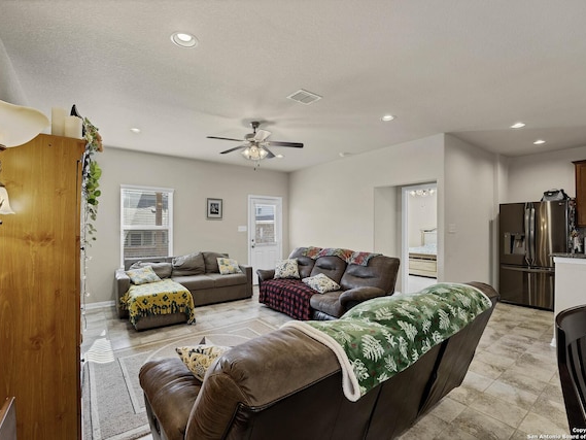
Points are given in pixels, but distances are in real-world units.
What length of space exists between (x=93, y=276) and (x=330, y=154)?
4.70 metres

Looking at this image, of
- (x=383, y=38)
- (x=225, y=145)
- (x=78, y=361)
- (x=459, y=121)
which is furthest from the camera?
(x=225, y=145)

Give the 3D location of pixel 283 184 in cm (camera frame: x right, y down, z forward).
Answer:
(-24, -88, 728)

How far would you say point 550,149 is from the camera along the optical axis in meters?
5.30

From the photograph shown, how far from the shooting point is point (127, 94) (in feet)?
9.57

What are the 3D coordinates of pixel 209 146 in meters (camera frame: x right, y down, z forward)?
(-1.43, -1.25, 4.90)

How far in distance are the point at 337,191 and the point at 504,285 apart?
349cm

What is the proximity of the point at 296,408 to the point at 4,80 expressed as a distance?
306cm

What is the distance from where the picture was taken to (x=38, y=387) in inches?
60.1

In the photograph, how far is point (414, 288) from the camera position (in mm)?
6328

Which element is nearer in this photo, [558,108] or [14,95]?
[14,95]

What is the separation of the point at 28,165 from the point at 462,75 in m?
3.36

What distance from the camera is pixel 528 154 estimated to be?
5611 millimetres

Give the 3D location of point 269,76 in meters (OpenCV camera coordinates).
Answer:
(-0.22, -1.31, 2.63)

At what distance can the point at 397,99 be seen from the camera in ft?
10.4

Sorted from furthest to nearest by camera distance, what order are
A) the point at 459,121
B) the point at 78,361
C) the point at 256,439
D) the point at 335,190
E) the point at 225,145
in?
the point at 335,190 > the point at 225,145 > the point at 459,121 > the point at 78,361 > the point at 256,439

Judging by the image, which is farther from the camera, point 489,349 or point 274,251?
point 274,251

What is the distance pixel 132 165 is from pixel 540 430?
6095 mm

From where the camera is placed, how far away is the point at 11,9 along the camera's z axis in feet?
5.79

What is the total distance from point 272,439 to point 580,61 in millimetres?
3499

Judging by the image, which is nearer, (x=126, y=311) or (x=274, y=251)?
(x=126, y=311)

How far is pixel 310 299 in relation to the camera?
3.88m

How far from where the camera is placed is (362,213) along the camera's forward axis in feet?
18.1
